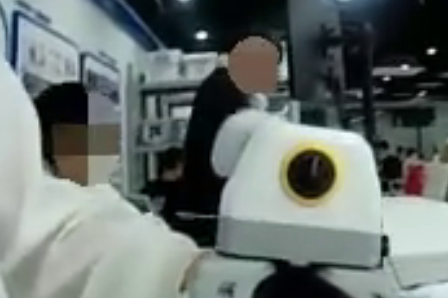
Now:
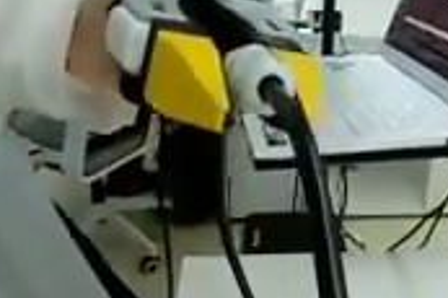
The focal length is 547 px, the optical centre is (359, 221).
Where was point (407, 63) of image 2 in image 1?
out of view
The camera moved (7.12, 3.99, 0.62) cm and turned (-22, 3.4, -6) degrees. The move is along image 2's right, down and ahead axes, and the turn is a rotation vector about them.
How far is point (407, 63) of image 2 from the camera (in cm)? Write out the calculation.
Same point in image 1: out of view, so can't triangulate
Depth by eye ≈ 73.5 cm
